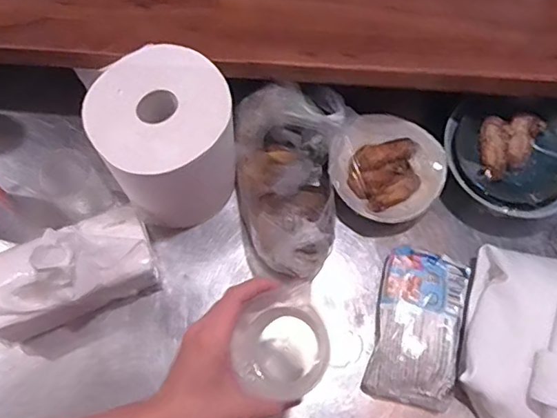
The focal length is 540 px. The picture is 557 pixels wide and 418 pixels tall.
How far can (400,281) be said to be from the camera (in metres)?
0.679

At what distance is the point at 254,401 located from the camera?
459 mm

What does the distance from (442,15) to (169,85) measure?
333 millimetres

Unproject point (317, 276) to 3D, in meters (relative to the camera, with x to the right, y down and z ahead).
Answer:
(0.048, 0.086, 0.714)

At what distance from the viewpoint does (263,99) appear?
65.9 cm

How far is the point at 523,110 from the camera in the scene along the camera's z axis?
709 millimetres

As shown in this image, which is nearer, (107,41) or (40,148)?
(107,41)

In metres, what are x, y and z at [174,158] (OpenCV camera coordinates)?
(-0.108, -0.053, 0.545)

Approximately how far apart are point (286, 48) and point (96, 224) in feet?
1.028

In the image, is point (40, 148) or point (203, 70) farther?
point (40, 148)

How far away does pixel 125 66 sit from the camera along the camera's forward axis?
0.572m

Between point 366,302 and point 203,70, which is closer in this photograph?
point 203,70

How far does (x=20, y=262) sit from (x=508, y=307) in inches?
21.84

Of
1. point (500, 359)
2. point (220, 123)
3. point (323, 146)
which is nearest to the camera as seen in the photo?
point (220, 123)

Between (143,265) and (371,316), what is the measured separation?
0.295m

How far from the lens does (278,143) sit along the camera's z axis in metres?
0.682

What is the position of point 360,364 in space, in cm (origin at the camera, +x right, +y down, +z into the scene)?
(9.9, 18.9, 68.6)

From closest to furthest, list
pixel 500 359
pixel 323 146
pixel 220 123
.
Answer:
1. pixel 220 123
2. pixel 500 359
3. pixel 323 146

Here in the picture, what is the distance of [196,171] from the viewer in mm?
677

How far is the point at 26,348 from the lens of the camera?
66.8 centimetres

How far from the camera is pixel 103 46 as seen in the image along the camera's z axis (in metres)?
0.631

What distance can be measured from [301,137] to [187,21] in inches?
8.08
